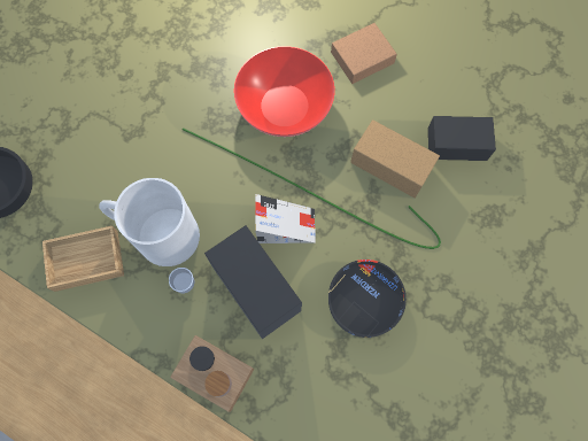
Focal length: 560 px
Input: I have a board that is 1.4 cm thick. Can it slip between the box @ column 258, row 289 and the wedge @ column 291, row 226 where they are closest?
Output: No
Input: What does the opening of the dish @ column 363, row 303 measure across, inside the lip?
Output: 9.8 cm
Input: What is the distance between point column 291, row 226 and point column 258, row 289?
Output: 11.2 cm
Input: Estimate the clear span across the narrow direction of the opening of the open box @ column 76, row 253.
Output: 5.9 cm
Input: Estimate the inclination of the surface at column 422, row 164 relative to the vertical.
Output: 90 deg
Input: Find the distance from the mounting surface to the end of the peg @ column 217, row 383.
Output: 2.5 cm
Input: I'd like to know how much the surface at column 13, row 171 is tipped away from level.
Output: 0 deg
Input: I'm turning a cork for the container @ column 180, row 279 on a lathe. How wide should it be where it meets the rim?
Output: 3.0 cm
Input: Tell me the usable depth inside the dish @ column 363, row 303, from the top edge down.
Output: 1.6 cm
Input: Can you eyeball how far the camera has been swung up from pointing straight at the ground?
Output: 18 deg
